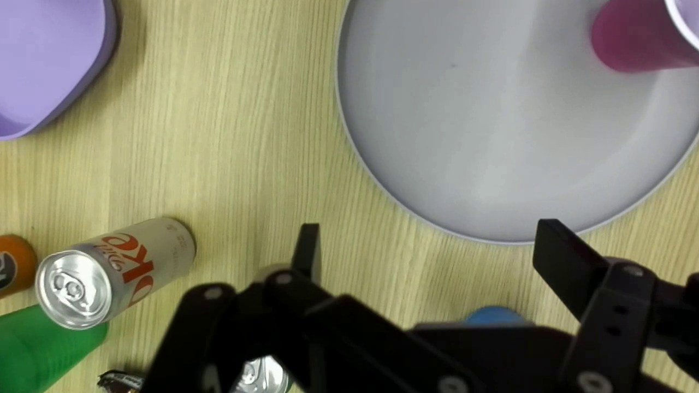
What is the depth value of the gray plate located at (480, 136)? In millimeters, please. 313 millimetres
Could you estimate how far the magenta cup located at (637, 38) is from the camera? In millimeters, please. 237 millimetres
Is pixel (44, 90) in front of pixel (436, 328), as seen from the camera? Answer yes or no. No
Estimate how far from the lens pixel (464, 25) is. In millimeters, please. 305 millimetres
